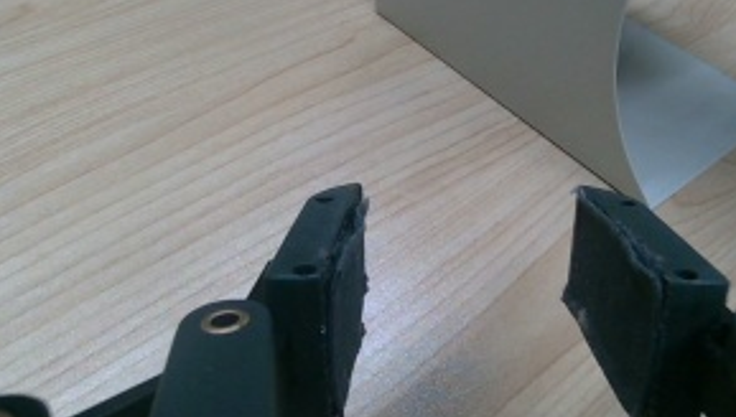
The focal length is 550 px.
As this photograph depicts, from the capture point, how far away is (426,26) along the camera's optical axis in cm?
20.6

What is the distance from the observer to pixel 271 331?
0.07m

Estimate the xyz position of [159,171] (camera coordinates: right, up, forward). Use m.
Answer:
(-0.062, 0.011, 0.171)

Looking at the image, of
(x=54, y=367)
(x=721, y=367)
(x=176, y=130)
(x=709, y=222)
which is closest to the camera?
(x=721, y=367)

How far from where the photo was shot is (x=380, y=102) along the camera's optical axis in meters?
0.19

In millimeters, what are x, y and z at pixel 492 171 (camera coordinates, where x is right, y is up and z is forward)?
(39, 12, 171)

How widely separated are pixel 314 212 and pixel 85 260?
0.294 ft

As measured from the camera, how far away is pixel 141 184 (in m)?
0.17

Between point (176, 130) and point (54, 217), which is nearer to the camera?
point (54, 217)

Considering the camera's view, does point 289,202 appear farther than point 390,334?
Yes

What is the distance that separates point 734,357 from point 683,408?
0.045 ft

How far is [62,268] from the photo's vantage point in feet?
0.49

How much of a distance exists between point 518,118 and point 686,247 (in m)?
0.12

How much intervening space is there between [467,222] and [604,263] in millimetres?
72

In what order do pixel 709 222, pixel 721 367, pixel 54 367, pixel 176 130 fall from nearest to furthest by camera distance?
pixel 721 367
pixel 54 367
pixel 709 222
pixel 176 130

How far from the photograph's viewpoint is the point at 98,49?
21.1cm

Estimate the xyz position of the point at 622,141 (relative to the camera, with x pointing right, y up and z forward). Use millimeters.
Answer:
(75, 20, 156)

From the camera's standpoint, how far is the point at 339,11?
0.23m

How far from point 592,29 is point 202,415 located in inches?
5.46

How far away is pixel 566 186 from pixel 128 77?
15.5 cm

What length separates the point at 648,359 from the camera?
72 millimetres

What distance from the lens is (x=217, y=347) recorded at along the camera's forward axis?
0.213ft

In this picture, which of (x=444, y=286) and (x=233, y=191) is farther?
(x=233, y=191)
